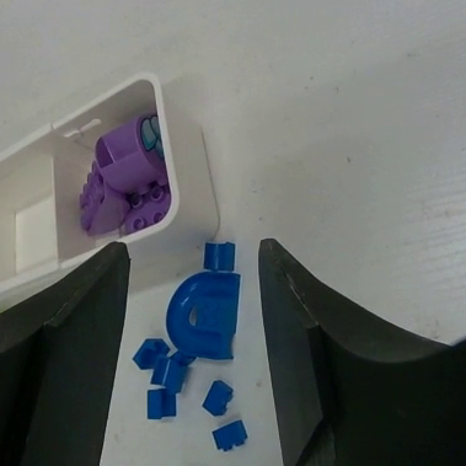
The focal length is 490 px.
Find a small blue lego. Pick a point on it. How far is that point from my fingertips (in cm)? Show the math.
Where the fingertips would meet: pixel (193, 251), depth: about 14.9 cm
Small blue lego: pixel (220, 394), depth: about 26.4 cm
Forward = object depth - fingertip depth = 26.4 - 14.9 = 11.5 cm
Right of the fingertips: about 1.1 cm
Down from the fingertips: about 9.3 cm
Straight-line distance = sqrt(forward^2 + right^2 + down^2) = sqrt(11.5^2 + 1.1^2 + 9.3^2) = 14.8 cm
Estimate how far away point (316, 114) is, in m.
0.29
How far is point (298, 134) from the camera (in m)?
0.29
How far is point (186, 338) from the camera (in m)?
0.27
